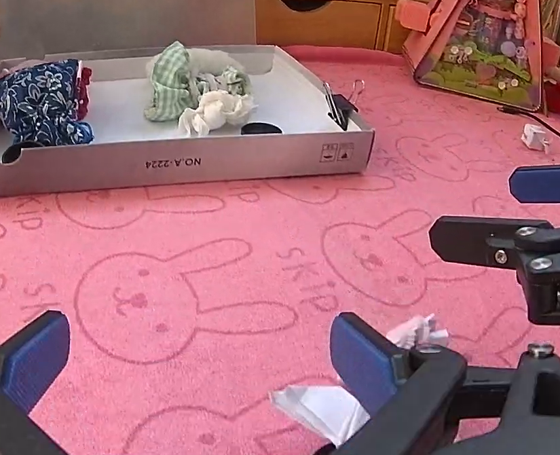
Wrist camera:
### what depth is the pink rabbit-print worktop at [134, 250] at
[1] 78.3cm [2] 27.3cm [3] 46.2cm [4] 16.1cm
2

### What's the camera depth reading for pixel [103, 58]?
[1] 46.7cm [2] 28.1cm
1

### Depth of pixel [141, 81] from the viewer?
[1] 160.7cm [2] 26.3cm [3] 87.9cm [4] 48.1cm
4

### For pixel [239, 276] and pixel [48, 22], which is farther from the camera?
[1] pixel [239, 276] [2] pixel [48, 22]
2

